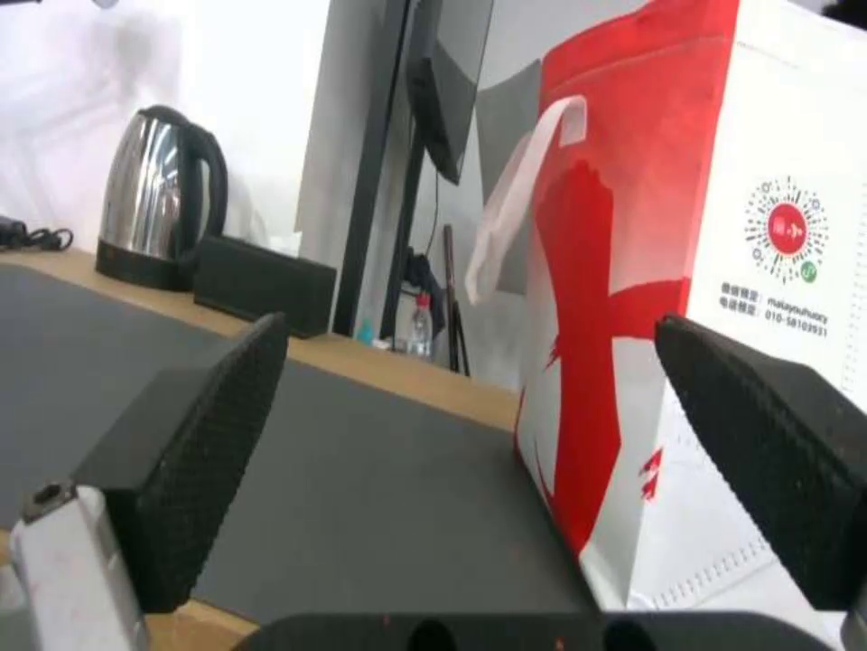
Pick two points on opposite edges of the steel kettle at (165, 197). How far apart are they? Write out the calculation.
True size ≈ 20.2 cm
Edge pixels: (107, 186), (225, 210)
Size in the image = √((225 − 107)² + (210 − 186)²) = 120 px
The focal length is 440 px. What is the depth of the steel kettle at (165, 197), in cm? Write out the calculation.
Distance from the camera = focal length × true size / size in the image = 440 × 20.2 / 120 = 74.1 cm
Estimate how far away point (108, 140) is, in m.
0.90
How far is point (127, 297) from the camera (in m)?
0.68
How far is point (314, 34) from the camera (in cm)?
84.3
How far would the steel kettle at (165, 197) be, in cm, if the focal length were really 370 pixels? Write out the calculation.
Distance from the camera = focal length × true size / size in the image = 370 × 20.2 / 120 = 62.3 cm
